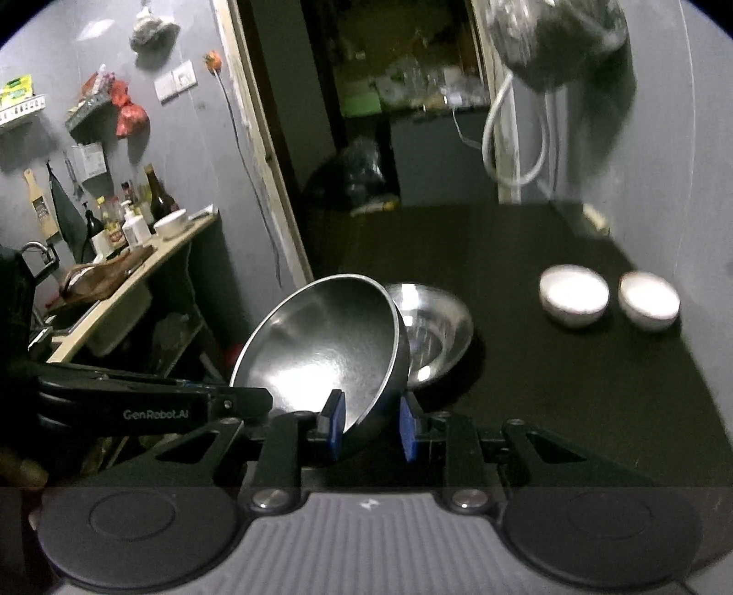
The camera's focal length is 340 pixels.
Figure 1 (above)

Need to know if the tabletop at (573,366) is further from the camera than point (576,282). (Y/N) N
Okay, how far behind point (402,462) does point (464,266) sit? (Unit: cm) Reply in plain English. The range offset of point (464,266) beyond point (402,462) is 22.6 centimeters.
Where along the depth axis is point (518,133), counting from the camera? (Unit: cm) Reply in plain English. Point (518,133) appears at a camera distance of 75.5 centimeters.
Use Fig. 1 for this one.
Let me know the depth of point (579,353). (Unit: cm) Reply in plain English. The depth of point (579,353) is 30.9 centimeters.
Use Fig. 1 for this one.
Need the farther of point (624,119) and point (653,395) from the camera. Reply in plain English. Ranking point (624,119) and point (653,395) by depth, the farther comes out as point (624,119).
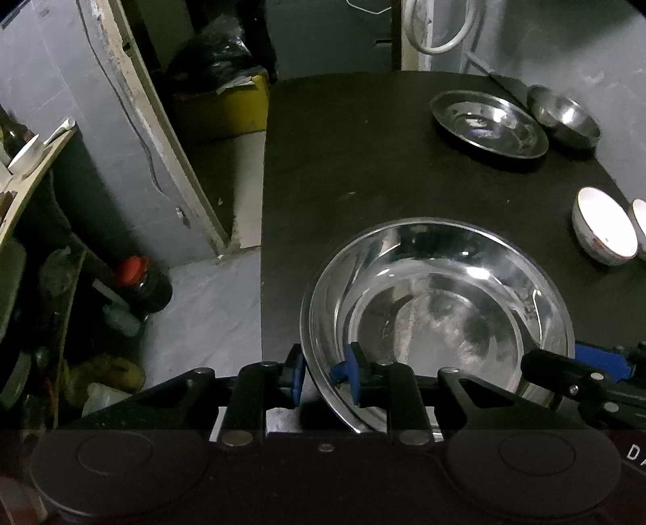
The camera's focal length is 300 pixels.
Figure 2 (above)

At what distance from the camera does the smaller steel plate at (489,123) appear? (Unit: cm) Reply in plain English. The range from the camera to the smaller steel plate at (489,123) is 32.1 centimeters.
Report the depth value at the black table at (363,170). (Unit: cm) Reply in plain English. The black table at (363,170) is at a depth of 28.6 centimeters.
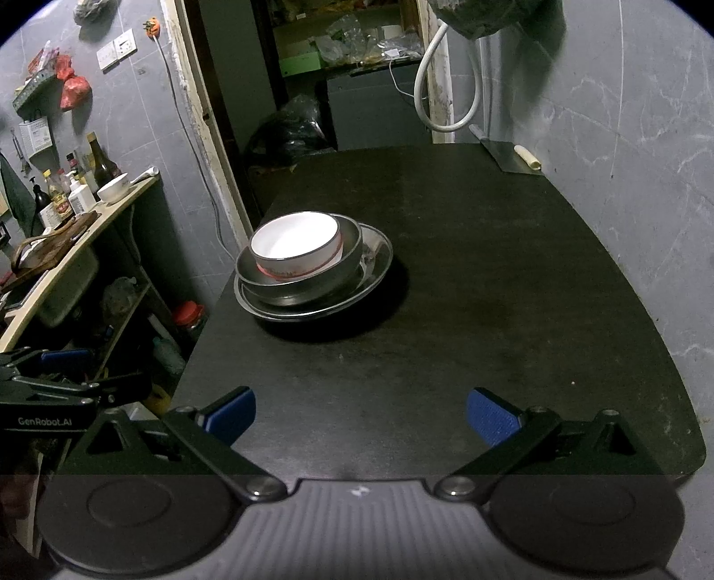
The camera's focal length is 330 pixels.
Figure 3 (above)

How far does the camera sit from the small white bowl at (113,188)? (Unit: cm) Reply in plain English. The camera is separated from the small white bowl at (113,188) by 78.3 centimeters.
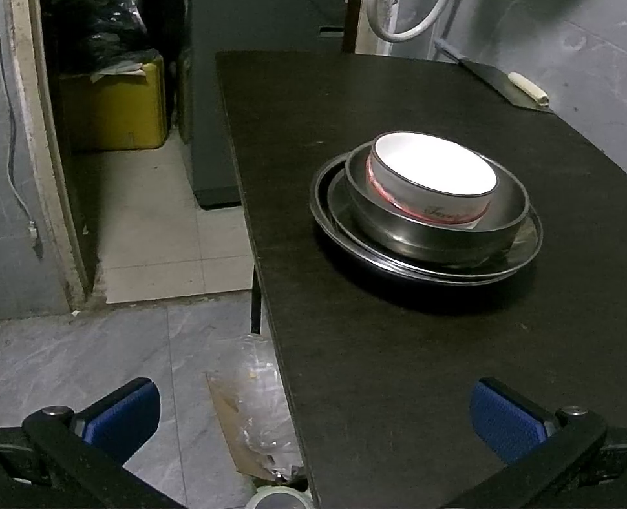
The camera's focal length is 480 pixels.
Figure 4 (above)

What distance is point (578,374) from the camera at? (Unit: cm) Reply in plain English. Point (578,374) sits 26.5 centimeters from the camera.
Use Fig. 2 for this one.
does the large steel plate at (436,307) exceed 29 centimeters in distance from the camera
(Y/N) N
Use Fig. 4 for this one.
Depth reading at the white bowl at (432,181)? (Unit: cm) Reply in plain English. The white bowl at (432,181) appears at a camera distance of 27.9 centimeters.
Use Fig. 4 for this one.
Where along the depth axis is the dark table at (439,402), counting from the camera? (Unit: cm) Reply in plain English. The picture puts the dark table at (439,402) at a depth of 24.3 centimeters.
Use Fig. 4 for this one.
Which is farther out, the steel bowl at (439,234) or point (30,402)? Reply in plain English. Out of the steel bowl at (439,234) and point (30,402), the one further from the camera is point (30,402).
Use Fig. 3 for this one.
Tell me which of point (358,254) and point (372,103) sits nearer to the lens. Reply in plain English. Of point (372,103) and point (358,254), the one nearer the lens is point (358,254).
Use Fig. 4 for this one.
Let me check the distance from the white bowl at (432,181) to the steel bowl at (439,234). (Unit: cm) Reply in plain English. A straight line from the white bowl at (432,181) to the steel bowl at (439,234) would be 3.4 centimeters long.
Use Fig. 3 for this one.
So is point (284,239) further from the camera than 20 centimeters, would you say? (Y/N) Y
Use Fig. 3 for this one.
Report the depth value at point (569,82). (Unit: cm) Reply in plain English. The camera sees point (569,82) at a depth of 32.0 centimeters.
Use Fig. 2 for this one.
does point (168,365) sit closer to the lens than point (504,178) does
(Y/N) N
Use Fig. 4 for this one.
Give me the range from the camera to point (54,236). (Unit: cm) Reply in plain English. Point (54,236) appears at a camera distance of 103.3 centimeters.
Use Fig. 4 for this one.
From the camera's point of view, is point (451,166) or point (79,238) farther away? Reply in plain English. Comparing point (451,166) and point (79,238), the more distant object is point (79,238).
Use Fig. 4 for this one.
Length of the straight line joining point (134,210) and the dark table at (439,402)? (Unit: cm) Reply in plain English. The vector from point (134,210) to the dark table at (439,402) has a length of 145.7 centimeters.
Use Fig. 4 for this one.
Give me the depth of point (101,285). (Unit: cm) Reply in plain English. The range from the camera to point (101,285) is 125.5 centimeters.
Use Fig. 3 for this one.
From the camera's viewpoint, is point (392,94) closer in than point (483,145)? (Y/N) N
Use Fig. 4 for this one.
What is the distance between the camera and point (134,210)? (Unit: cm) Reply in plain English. The estimated depth of point (134,210) from the camera is 152.1 centimeters.
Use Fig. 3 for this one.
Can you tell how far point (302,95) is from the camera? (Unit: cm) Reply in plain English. The z-distance from the camera to point (302,95) is 165.7 centimeters.
